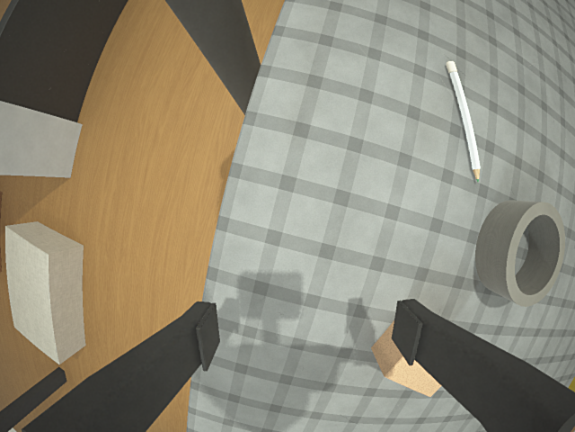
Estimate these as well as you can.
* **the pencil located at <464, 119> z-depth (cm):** 19.7
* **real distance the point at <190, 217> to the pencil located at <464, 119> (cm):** 105.9
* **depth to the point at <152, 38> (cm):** 101.8
